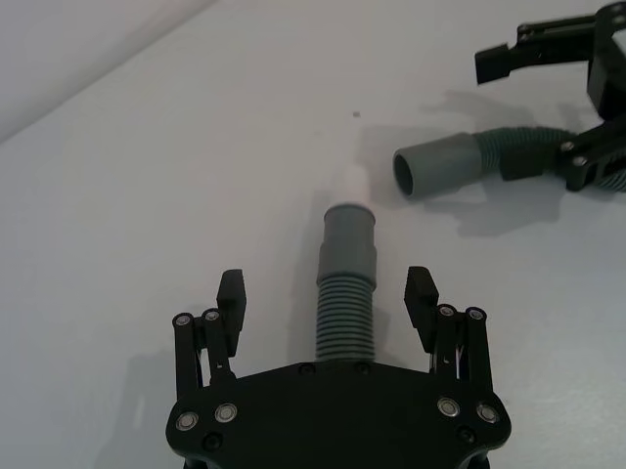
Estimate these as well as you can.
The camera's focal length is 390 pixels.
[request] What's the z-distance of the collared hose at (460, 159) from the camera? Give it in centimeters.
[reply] 19cm.
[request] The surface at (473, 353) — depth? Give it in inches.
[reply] 5in.
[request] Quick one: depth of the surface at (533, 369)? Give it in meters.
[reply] 0.16m.
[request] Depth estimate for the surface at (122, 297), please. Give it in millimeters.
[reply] 175mm.
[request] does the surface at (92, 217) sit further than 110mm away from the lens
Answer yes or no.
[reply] Yes.
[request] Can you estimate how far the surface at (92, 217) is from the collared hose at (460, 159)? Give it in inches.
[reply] 7in.
